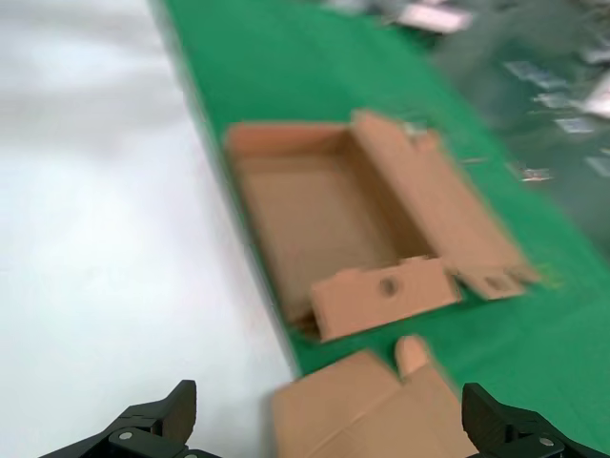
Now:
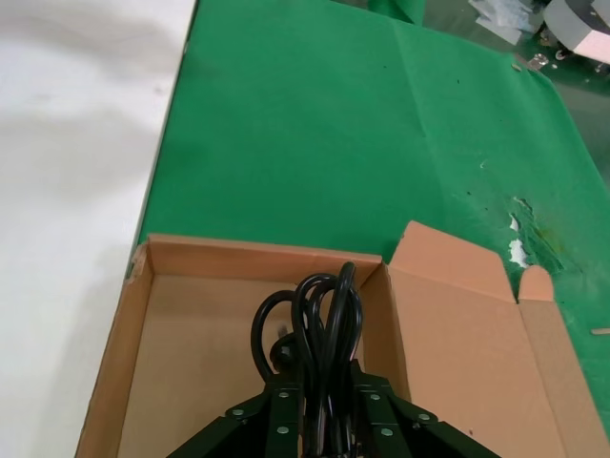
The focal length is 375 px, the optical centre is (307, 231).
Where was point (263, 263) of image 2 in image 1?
[283, 139]
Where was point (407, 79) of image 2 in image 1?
[310, 38]
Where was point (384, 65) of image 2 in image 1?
[292, 30]
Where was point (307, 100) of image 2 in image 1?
[255, 56]
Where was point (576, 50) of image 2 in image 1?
[399, 20]
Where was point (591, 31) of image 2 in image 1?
[410, 4]
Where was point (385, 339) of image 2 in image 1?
[361, 164]
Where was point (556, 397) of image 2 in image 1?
[450, 191]
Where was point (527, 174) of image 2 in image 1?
[400, 87]
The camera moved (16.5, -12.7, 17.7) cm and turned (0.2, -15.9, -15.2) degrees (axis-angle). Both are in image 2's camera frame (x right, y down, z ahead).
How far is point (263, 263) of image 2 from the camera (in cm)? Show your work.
Same point in image 1: (283, 139)
Lens distortion: small
With the camera's turn undone = (283, 139) rotated by (-0.2, 15.9, 15.2) degrees = (413, 149)
Shift in x = 413 − 263 = 150 px
Pixels from centre = 413 − 307 = 106 px
Depth = (focal length × move right − pixels from centre × move ahead) ÷ shift = (375 × 16.5 − 106 × 17.7) ÷ 150 = (6187.5 − 1876.2) ÷ 150 = 4311.3 ÷ 150 = 28.7 cm
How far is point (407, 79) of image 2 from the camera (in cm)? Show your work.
Same point in image 1: (310, 38)
Lens distortion: small
With the camera's turn undone = (310, 38) rotated by (-0.2, 15.9, 15.2) degrees = (471, 50)
Shift in x = 471 − 407 = 64 px
Pixels from centre = 471 − 307 = 164 px
Depth = (focal length × move right − pixels from centre × move ahead) ÷ shift = (375 × 16.5 − 164 × 17.7) ÷ 64 = (6187.5 − 2902.8) ÷ 64 = 3284.7 ÷ 64 = 51.3 cm
